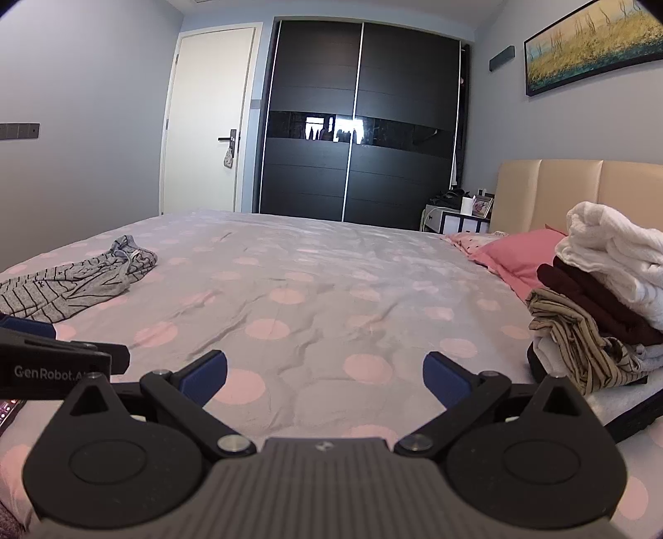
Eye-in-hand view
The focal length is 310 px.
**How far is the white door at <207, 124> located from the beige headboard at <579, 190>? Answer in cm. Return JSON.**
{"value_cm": 274.9}

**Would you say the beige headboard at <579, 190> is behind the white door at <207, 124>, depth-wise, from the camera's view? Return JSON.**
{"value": false}

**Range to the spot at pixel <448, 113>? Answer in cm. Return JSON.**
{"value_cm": 229.1}

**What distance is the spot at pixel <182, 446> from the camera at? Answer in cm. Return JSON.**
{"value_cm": 5.2}

